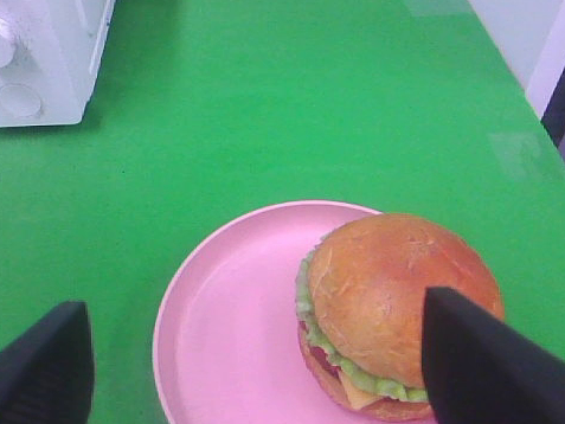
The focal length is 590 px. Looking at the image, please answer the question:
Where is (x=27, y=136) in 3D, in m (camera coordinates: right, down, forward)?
(-0.229, -0.068, 0.520)

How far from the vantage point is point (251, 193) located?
1.588ft

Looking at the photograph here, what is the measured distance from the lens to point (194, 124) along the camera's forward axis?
53.5 cm

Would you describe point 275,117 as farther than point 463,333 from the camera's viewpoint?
Yes

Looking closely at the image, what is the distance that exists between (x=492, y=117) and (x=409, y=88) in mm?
80

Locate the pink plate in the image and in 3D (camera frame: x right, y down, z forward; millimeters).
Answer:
(226,367), at (-36, 100, 387)

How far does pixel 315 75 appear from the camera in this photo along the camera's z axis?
583 millimetres

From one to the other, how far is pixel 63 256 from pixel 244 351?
158mm

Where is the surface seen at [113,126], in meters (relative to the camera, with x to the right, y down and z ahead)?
(-0.155, -0.078, 0.531)

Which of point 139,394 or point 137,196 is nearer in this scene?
point 139,394

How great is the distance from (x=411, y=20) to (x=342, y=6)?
0.078 metres

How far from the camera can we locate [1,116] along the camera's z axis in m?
0.494

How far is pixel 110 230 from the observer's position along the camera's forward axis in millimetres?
458

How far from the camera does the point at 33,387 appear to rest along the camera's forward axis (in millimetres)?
89

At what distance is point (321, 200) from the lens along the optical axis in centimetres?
48.2

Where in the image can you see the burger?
[397, 314]

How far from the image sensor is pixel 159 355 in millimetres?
373

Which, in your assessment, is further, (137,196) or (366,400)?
(137,196)

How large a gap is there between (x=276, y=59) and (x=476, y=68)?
19.8 centimetres
